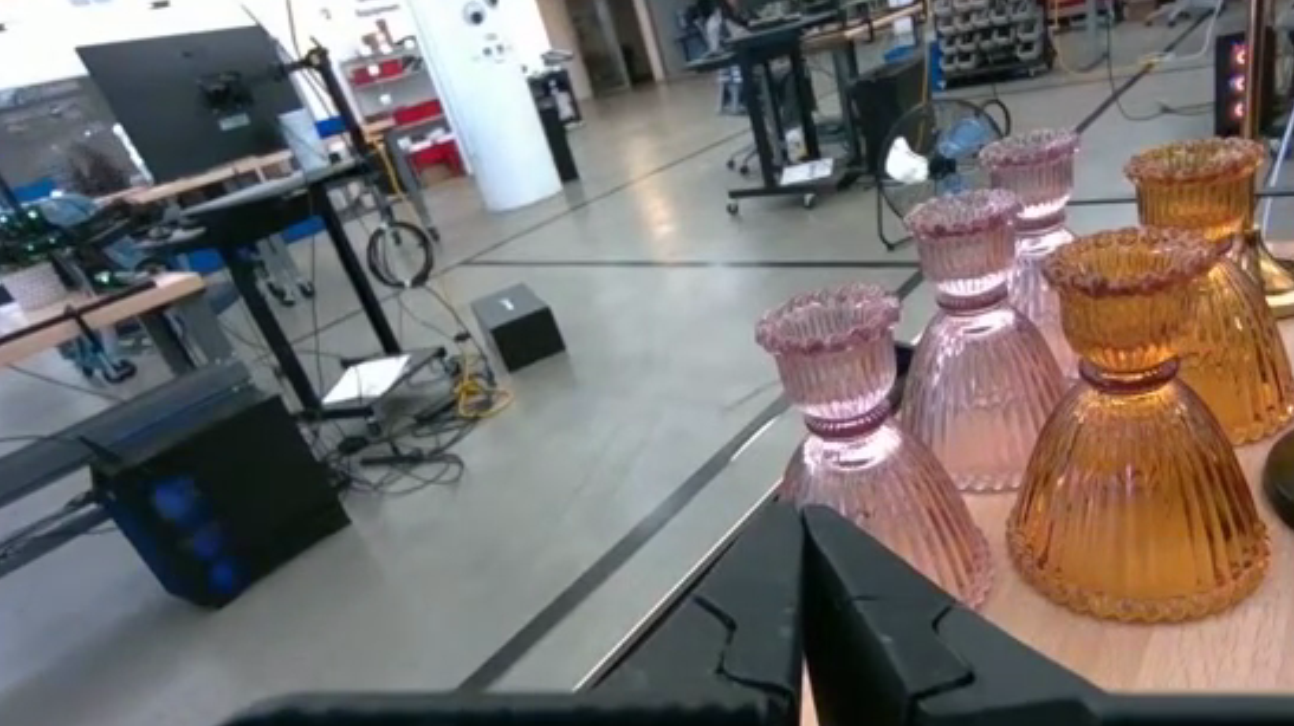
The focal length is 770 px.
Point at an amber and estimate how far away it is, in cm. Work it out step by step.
Position in the image: (1136, 528)
Edges: (1085, 238), (1151, 620)
Span in pixels = sqrt((1151 - 1085)^2 + (620 - 238)^2) = 388 px
Real span ≈ 10.6 cm
Distance = focal length * real span / span in pixels = 770 * 10.6 / 388 = 21.0 cm
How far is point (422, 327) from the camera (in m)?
3.62
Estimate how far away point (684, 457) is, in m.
2.21
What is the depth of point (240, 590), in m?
2.15
